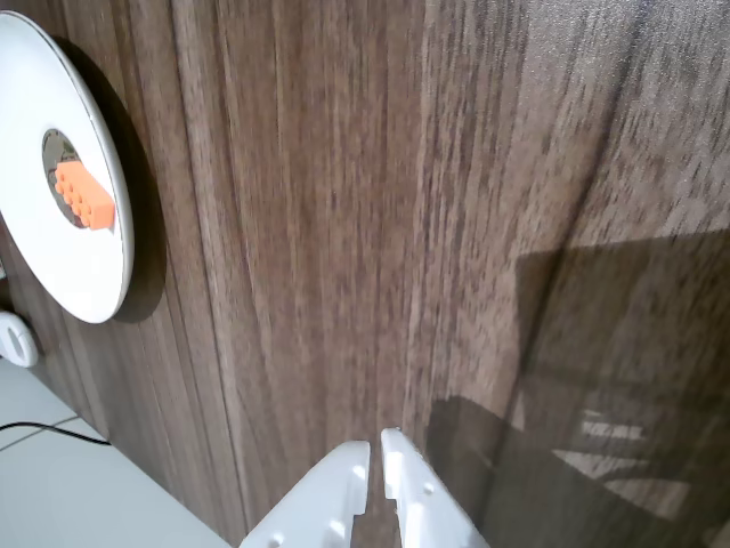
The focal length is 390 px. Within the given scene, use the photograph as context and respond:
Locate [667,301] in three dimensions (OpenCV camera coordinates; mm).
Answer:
(75, 1, 89)

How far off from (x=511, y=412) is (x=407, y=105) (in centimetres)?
9.5

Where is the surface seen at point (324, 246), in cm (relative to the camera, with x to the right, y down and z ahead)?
(-0.3, -1.9, 14.4)

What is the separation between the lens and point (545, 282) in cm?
10.3

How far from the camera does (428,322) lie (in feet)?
0.421

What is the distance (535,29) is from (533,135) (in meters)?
0.022

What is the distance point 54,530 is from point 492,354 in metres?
0.438

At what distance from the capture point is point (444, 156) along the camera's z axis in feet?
0.354

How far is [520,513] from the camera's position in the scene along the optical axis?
131mm

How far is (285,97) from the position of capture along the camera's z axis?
13.2cm

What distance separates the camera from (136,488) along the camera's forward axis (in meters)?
0.384

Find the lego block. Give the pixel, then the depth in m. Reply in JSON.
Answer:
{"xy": [86, 194], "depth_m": 0.206}

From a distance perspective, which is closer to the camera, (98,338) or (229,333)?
(229,333)

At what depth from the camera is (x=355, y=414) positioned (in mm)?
164

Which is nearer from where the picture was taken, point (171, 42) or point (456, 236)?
point (456, 236)

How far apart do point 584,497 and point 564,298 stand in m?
0.062

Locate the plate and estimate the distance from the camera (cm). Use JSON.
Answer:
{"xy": [69, 275], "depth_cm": 26.7}

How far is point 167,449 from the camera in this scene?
308 millimetres

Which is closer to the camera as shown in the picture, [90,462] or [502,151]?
[502,151]
